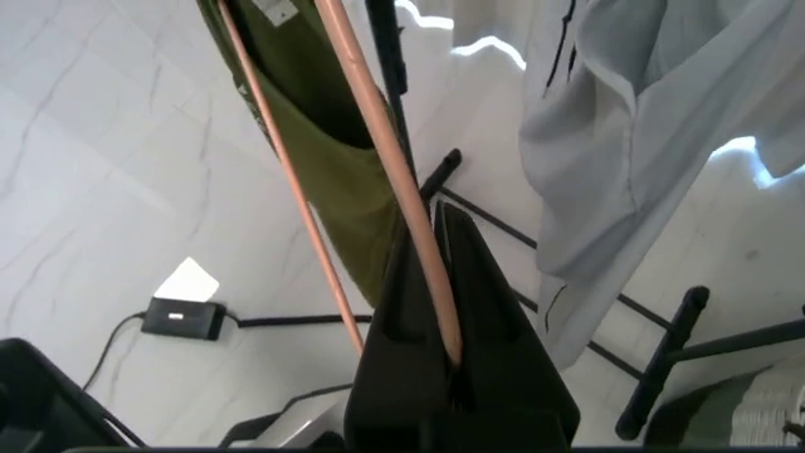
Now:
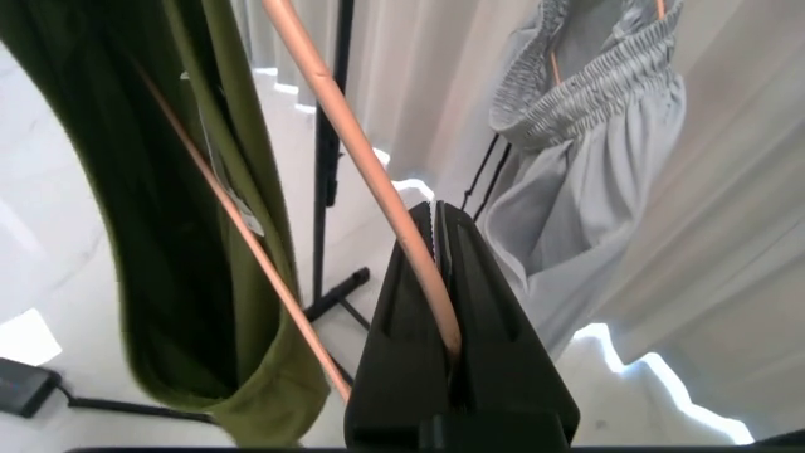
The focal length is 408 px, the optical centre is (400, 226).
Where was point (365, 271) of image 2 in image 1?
[455, 153]
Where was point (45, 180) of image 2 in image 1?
[148, 147]
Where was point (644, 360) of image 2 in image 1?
[801, 171]
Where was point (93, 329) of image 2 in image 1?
[235, 263]
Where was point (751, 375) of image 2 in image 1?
out of view
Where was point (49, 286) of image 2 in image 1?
[188, 236]
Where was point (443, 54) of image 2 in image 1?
out of view
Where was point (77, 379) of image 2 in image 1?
[237, 305]
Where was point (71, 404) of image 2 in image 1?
[240, 326]
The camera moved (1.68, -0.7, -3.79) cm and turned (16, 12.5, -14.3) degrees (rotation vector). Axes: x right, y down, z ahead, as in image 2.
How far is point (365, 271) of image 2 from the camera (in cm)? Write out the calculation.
Same point in image 1: (455, 153)
Lens distortion: small
Corrected for the turn = (455, 153) rotated by (-16, -12.5, 14.3) degrees = (368, 272)
Shift in x = 368 − 365 = 3 px, too small to triangulate
Depth ≈ 127.5 cm
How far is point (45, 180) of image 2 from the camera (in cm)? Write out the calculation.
Same point in image 1: (148, 147)
Lens distortion: small
Corrected for the turn = (148, 147) rotated by (-16, -12.5, 14.3) degrees = (37, 178)
Shift in x = 37 − 45 = -8 px, too small to triangulate
Depth ≈ 128.1 cm
